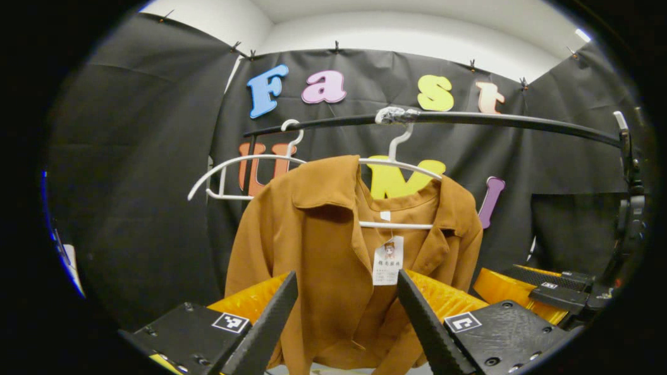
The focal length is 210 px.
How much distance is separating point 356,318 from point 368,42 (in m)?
1.305

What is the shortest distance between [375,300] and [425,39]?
52.90 inches

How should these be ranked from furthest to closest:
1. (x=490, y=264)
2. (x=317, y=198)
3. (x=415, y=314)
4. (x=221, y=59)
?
(x=221, y=59) → (x=490, y=264) → (x=317, y=198) → (x=415, y=314)

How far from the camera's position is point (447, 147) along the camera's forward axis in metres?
0.701

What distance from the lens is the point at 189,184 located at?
807 millimetres

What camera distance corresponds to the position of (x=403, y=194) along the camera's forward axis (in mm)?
729

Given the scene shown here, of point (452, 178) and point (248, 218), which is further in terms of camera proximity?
point (452, 178)

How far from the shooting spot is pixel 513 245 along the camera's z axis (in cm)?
59.2

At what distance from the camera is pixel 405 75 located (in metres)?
0.767

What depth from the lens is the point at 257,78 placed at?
93.1 cm

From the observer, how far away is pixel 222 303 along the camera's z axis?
0.080m

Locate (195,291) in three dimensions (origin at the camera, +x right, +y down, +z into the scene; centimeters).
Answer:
(-74.9, 62.5, 74.7)

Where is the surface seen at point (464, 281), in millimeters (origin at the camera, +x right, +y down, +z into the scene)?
(209, 176, 245)

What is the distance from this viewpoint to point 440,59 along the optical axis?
28.17 inches

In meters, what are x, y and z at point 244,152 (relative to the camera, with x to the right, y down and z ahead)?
(-0.444, -0.193, 0.921)

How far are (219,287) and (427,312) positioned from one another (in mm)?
1217

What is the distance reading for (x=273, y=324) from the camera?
0.263 feet

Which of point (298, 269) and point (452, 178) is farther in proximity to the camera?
point (452, 178)

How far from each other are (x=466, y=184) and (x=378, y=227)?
24.95 inches

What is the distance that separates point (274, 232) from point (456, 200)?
245 mm

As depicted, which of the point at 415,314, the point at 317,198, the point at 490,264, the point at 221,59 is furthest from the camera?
the point at 221,59

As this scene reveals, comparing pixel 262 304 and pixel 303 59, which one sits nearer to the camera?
pixel 262 304

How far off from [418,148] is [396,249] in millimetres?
593
